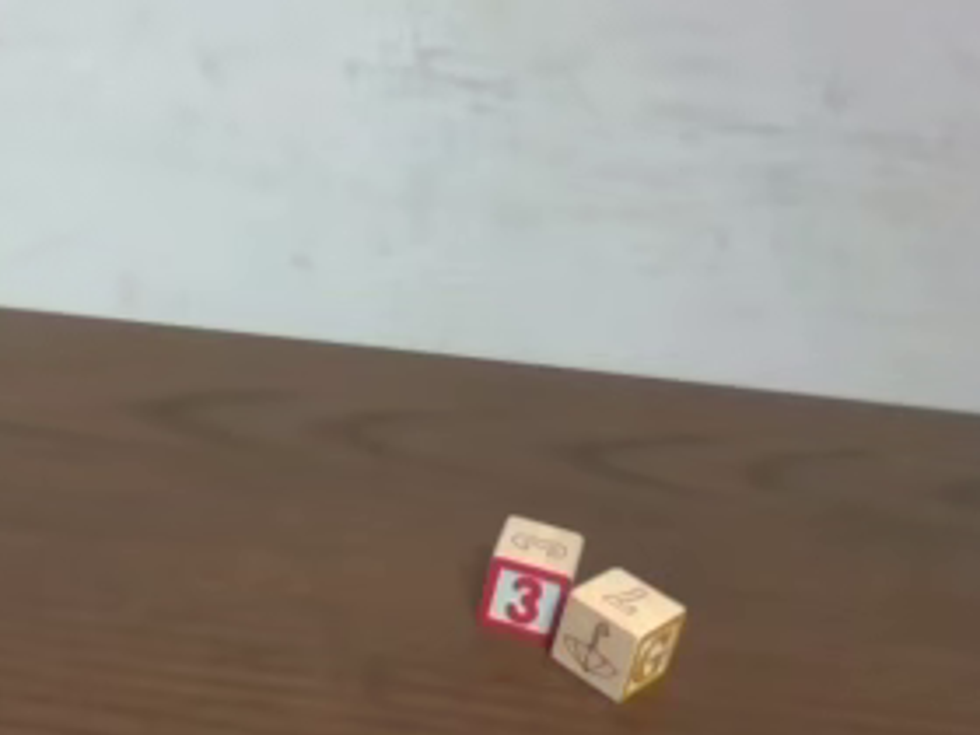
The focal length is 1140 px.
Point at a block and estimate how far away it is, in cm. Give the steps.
Position in the image: (617, 617)
Edge pixels: (588, 680), (648, 585)
Span in the image = sqrt((648 - 588)^2 + (680 - 585)^2) = 112 px
Actual span ≈ 3.8 cm
Distance = focal length * actual span / span in the image = 1140 * 3.8 / 112 = 38.7 cm
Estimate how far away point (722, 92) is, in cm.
54.6
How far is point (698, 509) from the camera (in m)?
0.51
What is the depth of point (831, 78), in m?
0.54
